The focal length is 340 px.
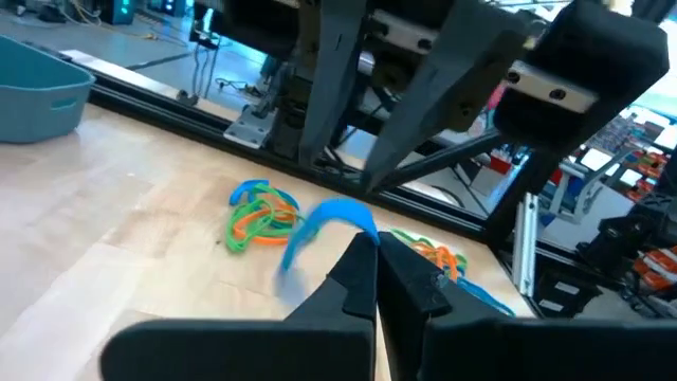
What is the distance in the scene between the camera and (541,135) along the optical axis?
0.540ft

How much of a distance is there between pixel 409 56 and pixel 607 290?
0.662 metres

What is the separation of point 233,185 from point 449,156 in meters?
0.296

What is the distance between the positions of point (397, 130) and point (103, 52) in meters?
3.862

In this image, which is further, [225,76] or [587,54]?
[225,76]

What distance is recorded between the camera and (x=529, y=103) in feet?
0.554

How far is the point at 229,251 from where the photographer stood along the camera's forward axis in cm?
30.8

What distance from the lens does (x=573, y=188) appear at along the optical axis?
283.9 centimetres

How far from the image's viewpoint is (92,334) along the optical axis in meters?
0.200

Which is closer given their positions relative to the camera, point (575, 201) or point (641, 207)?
point (641, 207)

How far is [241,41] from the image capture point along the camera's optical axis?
181 millimetres

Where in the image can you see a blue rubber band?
(329, 216)

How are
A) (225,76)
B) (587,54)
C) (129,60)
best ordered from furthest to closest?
(225,76), (129,60), (587,54)

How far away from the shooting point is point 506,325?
0.115ft

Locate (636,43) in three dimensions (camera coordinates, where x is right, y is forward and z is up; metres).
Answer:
(0.107, 0.123, 0.054)

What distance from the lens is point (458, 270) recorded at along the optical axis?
422mm

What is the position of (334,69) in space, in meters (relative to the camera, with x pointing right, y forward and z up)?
(-0.002, 0.126, 0.046)

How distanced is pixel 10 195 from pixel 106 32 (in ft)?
14.285
